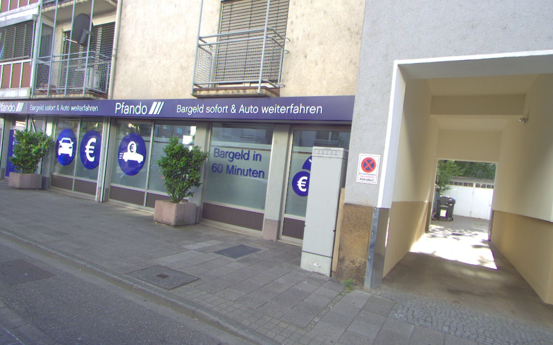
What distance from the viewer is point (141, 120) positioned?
355 inches

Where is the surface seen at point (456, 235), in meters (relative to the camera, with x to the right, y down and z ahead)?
(7.41, 2.52, 13.06)

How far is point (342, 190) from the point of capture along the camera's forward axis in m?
4.76

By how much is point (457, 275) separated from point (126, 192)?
855cm

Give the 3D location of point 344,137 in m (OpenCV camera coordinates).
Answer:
(1.71, -0.84, 8.14)

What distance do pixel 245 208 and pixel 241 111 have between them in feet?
6.73

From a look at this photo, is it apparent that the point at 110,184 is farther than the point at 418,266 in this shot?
Yes

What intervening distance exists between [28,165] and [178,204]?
6.86 m

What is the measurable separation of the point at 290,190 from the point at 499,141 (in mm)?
10038

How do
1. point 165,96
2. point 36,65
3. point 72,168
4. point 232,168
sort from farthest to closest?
point 72,168, point 36,65, point 165,96, point 232,168

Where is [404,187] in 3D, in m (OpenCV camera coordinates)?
(2.48, 0.28, 6.20)

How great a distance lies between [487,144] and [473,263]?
7.15 metres

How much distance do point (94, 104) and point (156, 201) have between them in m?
3.33

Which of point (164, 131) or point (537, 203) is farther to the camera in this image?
point (164, 131)

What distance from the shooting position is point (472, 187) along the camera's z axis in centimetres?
2579

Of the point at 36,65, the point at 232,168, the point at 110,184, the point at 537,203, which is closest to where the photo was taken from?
the point at 537,203

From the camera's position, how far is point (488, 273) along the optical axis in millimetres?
6441

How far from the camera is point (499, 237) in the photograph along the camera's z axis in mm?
10427

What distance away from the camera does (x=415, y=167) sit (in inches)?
291

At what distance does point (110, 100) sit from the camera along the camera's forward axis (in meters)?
9.79

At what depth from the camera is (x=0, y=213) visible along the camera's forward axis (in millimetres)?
7042

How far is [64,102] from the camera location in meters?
10.2

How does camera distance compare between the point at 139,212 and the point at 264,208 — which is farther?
the point at 139,212
